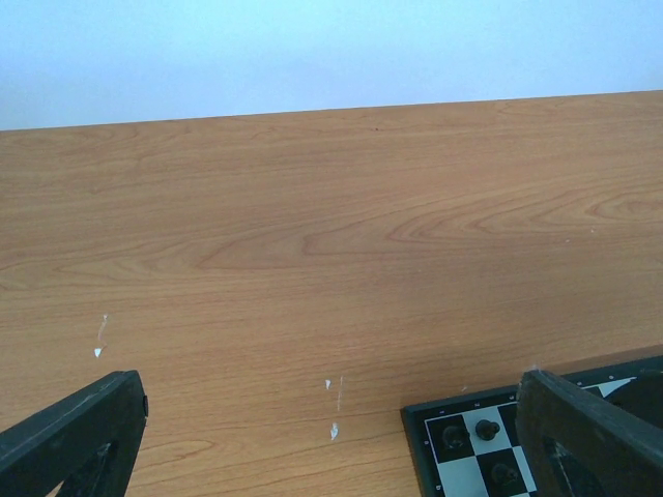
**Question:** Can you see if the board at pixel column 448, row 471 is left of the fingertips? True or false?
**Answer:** false

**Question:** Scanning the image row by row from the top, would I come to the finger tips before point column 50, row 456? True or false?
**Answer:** true

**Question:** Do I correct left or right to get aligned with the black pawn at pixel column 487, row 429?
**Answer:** right

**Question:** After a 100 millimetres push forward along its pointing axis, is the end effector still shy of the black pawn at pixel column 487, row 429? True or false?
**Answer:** true

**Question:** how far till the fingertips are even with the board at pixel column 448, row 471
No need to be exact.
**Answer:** 14 centimetres

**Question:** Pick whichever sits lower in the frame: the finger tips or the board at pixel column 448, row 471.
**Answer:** the board at pixel column 448, row 471

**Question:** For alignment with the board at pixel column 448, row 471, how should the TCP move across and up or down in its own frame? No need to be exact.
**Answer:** 9 centimetres right; 21 centimetres down

